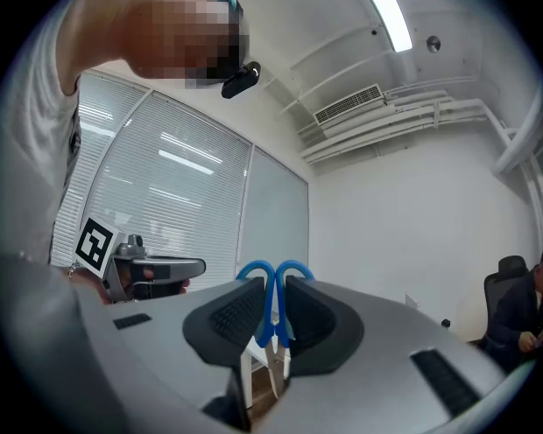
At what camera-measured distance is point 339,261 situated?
1594 mm

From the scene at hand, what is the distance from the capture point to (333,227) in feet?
5.851

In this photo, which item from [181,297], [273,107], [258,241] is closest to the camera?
[181,297]

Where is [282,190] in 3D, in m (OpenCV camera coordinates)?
(0.129, -0.315, 1.534)

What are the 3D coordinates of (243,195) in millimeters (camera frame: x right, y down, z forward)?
(-245, -190, 1151)

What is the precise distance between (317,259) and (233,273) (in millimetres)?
1258

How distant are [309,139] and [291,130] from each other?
383mm

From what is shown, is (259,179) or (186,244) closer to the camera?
(186,244)

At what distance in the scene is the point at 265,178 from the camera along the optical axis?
1370mm

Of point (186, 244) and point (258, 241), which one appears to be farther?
point (258, 241)

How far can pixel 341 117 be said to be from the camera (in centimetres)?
129.0

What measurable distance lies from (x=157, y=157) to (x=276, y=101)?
2.041m

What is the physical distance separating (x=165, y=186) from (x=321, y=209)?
1.949m

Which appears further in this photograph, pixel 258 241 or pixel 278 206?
pixel 278 206

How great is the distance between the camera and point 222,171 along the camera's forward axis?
3.411 ft

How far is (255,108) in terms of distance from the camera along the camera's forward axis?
1.400 meters

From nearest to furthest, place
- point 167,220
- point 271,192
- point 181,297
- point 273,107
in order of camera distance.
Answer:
point 181,297 → point 167,220 → point 271,192 → point 273,107

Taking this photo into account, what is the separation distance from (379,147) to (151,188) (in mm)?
2668

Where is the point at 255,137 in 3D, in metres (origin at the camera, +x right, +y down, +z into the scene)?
(-0.182, -0.885, 1.337)

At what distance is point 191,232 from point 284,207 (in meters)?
0.999

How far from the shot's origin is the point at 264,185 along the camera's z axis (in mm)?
1340

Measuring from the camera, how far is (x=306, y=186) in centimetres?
196.2

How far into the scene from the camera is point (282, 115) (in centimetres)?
179.9
